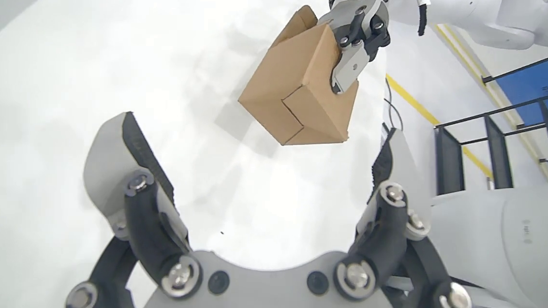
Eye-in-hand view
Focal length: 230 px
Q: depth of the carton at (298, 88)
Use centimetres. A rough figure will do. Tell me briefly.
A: The estimated depth of the carton at (298, 88) from the camera is 18 cm.
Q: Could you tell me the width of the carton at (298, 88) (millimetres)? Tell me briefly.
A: To grasp the carton at (298, 88), the gripper must open about 115 mm.
